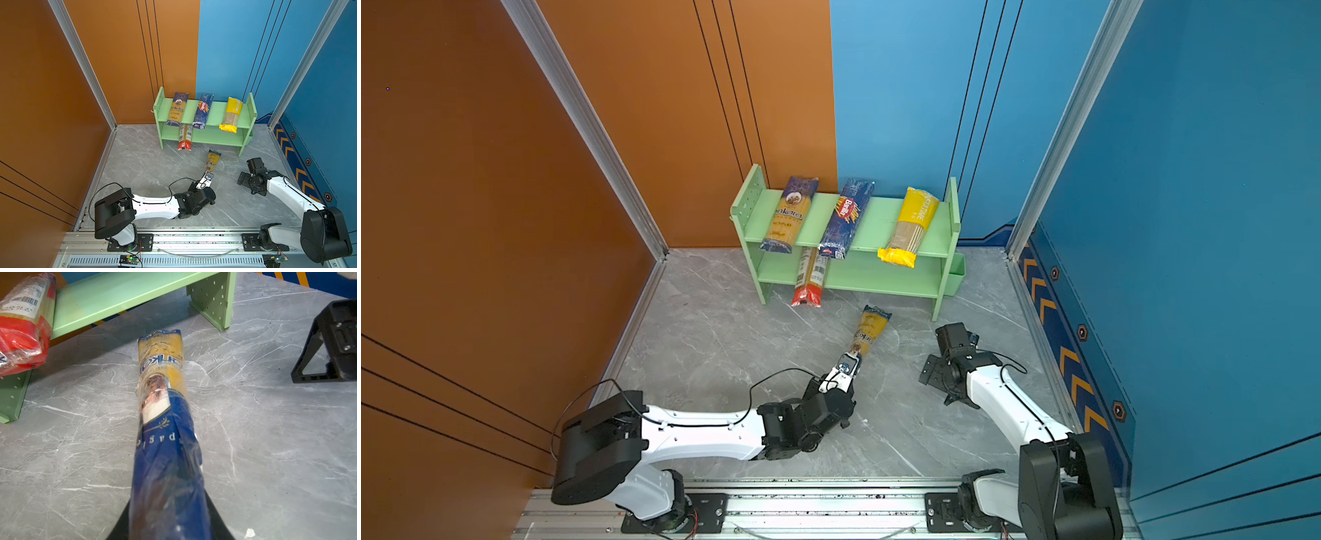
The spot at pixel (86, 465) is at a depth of 228mm.
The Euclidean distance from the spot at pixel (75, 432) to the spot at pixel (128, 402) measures 106mm.
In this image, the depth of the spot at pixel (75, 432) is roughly 263mm.
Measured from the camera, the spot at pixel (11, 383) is 319mm away.
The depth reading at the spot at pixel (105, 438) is 248mm.
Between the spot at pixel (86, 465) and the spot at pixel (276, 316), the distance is 483mm.
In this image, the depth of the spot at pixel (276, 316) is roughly 357mm.
